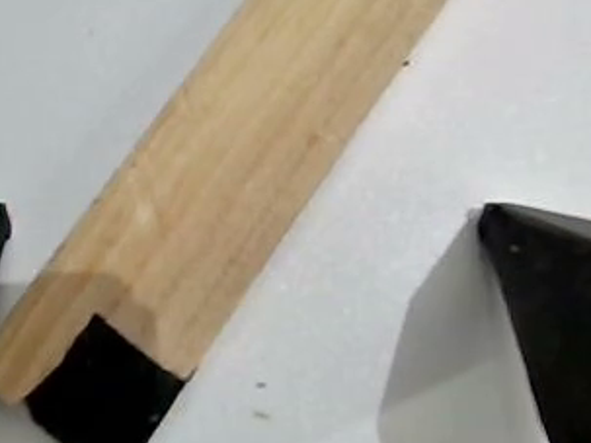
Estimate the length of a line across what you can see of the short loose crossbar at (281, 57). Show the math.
Physical size ≈ 2.8 cm
Edges: (228, 21), (365, 115)
Apparent size = √((365 - 228)² + (115 - 21)²) = 166 px
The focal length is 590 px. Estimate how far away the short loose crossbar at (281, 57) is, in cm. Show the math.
Depth = focal length × physical size / apparent size = 590 × 2.8 / 166 = 10.0 cm
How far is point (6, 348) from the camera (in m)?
0.089
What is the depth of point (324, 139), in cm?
9.4
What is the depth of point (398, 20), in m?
0.098
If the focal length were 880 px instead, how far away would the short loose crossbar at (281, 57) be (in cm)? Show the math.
Depth = focal length × physical size / apparent size = 880 × 2.8 / 166 = 14.8 cm
